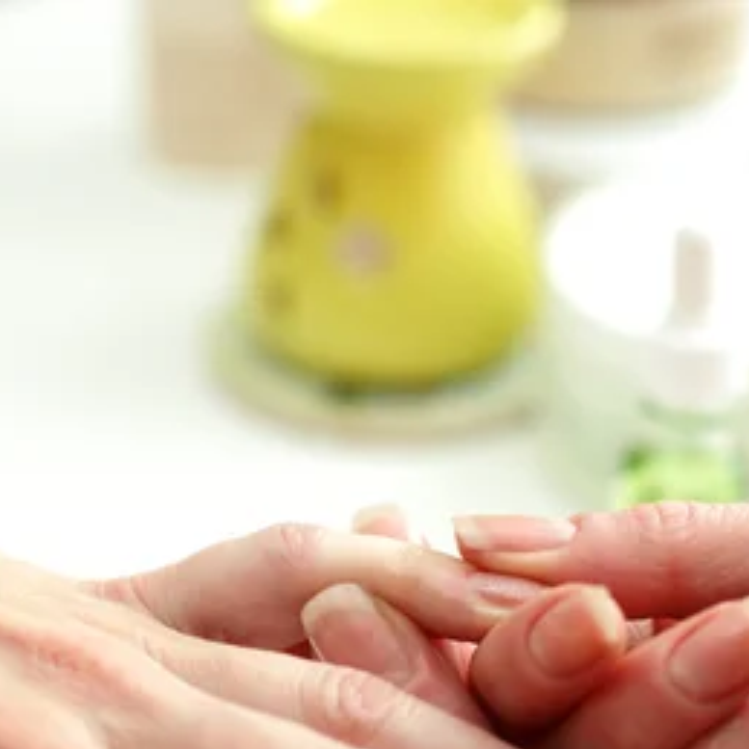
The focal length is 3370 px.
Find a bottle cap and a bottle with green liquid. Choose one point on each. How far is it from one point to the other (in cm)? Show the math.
Bottle cap: pixel (698, 336), depth ≈ 78.1 cm
Bottle with green liquid: pixel (686, 394), depth ≈ 78.5 cm
Gap in the image plane ≈ 1.3 cm
Depth gap = 78.5 - 78.1 = 0.4 cm
Straight-line distance = √(gap in the image plane² + depth gap²) = √(1.3² + 0.4²) = 1.4 cm
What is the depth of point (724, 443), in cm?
81.1
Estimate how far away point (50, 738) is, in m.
0.586
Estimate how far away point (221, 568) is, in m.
0.675
